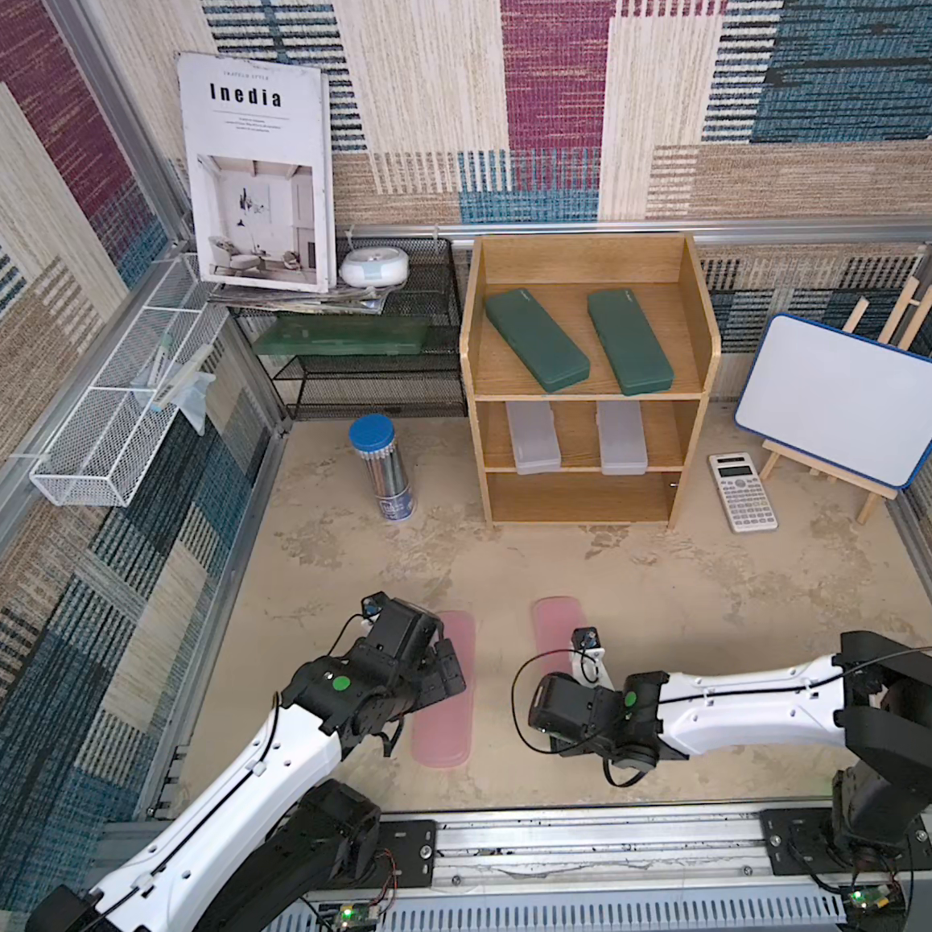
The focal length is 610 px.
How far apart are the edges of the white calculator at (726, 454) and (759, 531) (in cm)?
16.7
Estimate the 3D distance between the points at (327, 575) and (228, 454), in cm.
30.1
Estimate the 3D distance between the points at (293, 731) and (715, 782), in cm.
55.6
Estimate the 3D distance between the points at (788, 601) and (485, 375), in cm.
59.2
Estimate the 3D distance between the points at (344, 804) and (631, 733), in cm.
33.3
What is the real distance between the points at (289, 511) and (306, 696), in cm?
60.9
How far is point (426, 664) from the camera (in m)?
0.731
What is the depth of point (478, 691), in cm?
87.5
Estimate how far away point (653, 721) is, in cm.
58.1
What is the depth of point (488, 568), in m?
1.015
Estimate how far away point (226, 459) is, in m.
1.089
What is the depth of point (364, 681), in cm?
57.1
